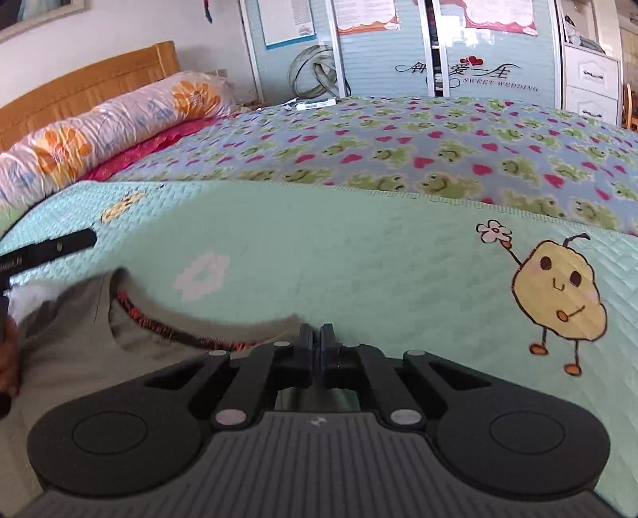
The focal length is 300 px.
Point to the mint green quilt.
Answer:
(359, 263)

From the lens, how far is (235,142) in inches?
24.09

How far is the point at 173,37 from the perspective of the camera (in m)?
1.244

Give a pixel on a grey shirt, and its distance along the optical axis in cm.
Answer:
[72, 343], 16.7 cm

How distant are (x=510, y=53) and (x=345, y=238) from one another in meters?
1.721

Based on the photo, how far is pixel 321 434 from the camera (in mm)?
49

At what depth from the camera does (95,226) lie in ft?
1.243

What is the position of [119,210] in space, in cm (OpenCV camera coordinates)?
(-32.7, -8.2, 40.3)

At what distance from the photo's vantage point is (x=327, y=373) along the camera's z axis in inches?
3.54

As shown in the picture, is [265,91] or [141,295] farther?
[265,91]

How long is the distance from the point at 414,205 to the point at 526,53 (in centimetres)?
166.7

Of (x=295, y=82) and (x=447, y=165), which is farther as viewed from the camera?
(x=295, y=82)

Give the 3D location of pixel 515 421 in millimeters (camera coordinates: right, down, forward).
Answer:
(42, 35, 47)

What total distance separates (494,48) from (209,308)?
1.813 metres

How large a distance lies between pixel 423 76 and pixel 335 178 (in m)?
1.586

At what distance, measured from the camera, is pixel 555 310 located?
0.131 meters

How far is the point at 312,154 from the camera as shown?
437 millimetres

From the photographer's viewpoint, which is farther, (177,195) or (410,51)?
(410,51)

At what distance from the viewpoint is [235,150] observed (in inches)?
21.76
